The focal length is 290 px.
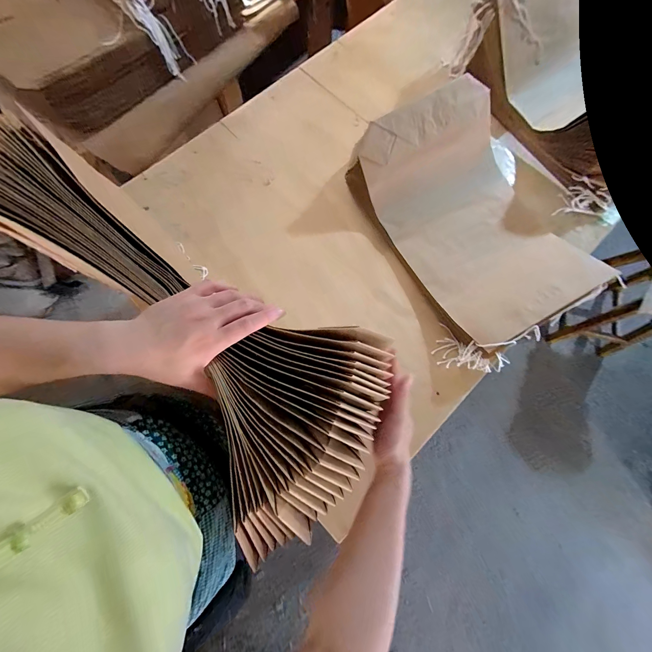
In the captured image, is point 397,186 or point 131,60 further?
point 131,60

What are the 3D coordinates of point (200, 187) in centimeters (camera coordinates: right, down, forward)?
(-33.8, -37.2, 77.1)

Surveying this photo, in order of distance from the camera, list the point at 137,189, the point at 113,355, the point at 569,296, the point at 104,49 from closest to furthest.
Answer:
the point at 113,355 → the point at 569,296 → the point at 137,189 → the point at 104,49

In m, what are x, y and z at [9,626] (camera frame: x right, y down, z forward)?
(-0.142, 0.134, 0.128)

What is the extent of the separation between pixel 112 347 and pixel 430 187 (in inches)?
28.16

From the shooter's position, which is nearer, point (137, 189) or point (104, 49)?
point (137, 189)

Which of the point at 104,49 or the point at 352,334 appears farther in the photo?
the point at 104,49

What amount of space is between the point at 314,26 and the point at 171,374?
5.495 ft

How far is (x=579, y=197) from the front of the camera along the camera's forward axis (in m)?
0.729

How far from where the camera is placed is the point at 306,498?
28.7 cm

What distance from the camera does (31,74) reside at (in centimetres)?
95.1

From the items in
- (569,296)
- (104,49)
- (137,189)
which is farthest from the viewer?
(104,49)

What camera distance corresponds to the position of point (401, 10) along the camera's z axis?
88.9 centimetres

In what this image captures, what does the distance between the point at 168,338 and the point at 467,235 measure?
700 millimetres

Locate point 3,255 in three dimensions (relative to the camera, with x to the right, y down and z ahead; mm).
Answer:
(-1332, -290, 1182)

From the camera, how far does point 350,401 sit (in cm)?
32.1

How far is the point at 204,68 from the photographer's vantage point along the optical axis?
1020 millimetres

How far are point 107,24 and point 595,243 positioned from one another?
1493 mm

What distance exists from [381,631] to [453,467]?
1.266 m

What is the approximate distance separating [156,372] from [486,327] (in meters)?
0.595

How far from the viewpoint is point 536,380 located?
1.277 meters

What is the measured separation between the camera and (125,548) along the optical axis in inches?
7.20

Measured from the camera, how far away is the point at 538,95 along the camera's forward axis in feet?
2.459
